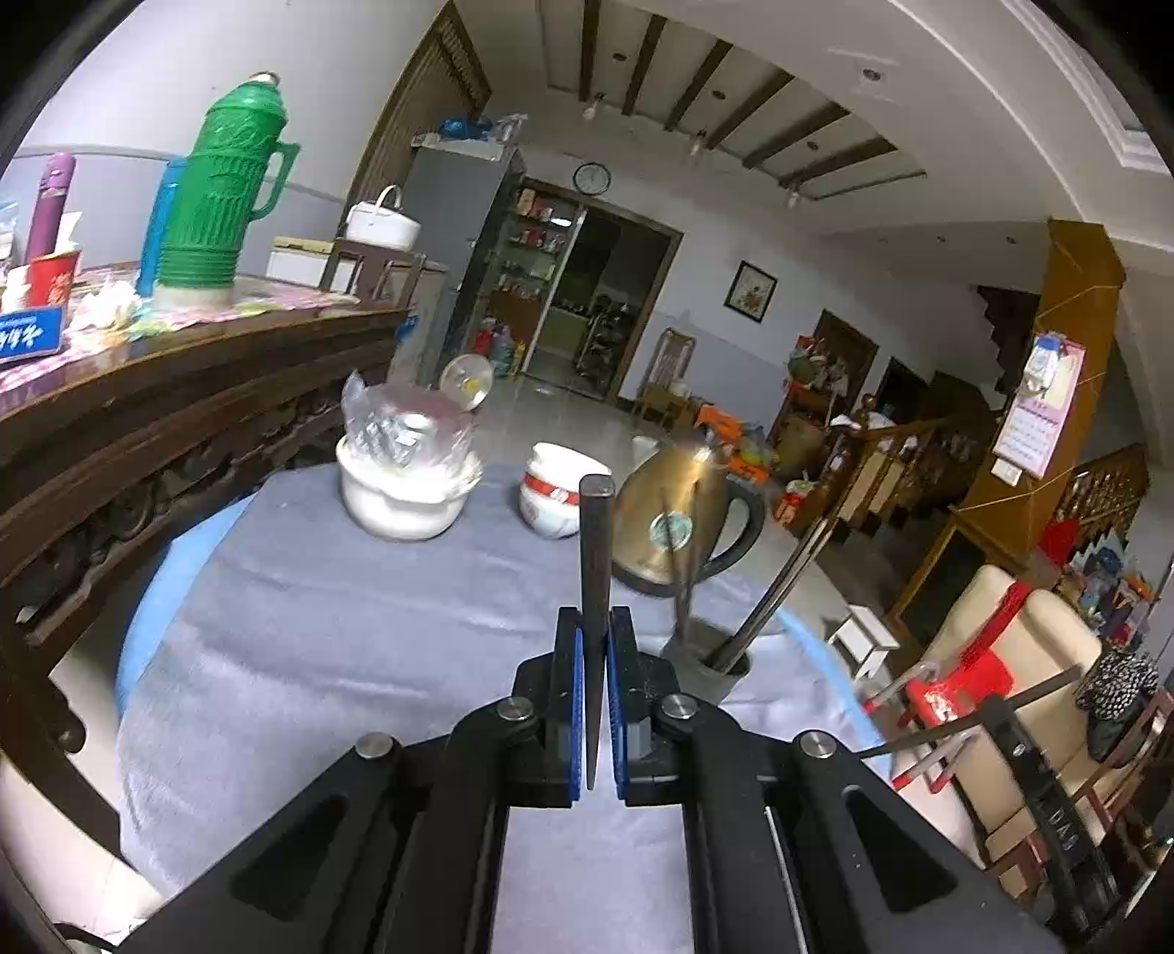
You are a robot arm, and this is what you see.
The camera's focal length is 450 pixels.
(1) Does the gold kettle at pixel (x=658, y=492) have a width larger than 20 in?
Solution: No.
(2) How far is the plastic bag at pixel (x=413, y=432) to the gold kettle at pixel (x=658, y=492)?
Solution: 30.7 cm.
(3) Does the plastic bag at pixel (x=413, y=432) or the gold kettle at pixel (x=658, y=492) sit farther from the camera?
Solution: The gold kettle.
